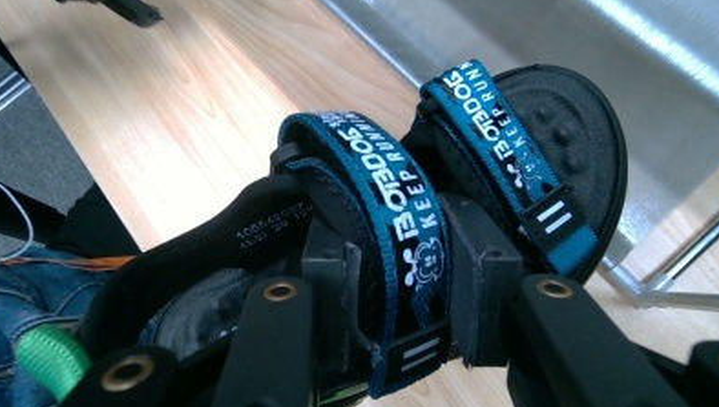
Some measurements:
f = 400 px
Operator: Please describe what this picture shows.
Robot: A black sandal with blue and black patterned straps is positioned between the dark jaws of a gripper above a light wood-grain surface, with metallic items nearby.
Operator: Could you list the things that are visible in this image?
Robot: The image shows a sandal, dark gripper jaws, a wood-grain surface, a metallic panel, part of a metal frame, blue denim fabric and a bright green item.
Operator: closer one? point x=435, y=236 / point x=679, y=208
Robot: point x=435, y=236
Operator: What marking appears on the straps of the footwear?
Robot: The straps bear white lettering that includes the words "KEEP RUN", along with a small cartoon figure.
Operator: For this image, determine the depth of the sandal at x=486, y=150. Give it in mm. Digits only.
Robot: 92
